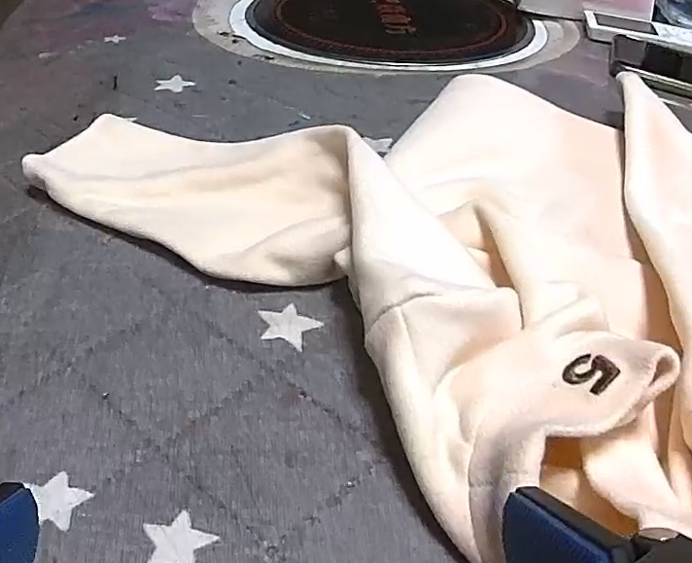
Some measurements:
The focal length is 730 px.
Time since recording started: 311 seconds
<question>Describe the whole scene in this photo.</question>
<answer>A crumpled cream-coloured fleece garment with a dark number 5 on it lies on a grey surface patterned with white stars. A dark round object with a light rim sits at the top, and a few other items are partly visible in the upper right corner. Blue and black gripper fingers show at the bottom edge.</answer>
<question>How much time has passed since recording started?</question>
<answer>311 seconds have passed since recording started.</answer>
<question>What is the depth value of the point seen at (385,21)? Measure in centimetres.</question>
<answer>55.1 cm.</answer>
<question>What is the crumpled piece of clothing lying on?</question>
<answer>A grey surface with white stars</answer>
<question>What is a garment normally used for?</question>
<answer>It is worn to cover the body and keep it warm.</answer>
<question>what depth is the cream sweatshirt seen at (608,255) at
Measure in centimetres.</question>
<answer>29.6 cm.</answer>
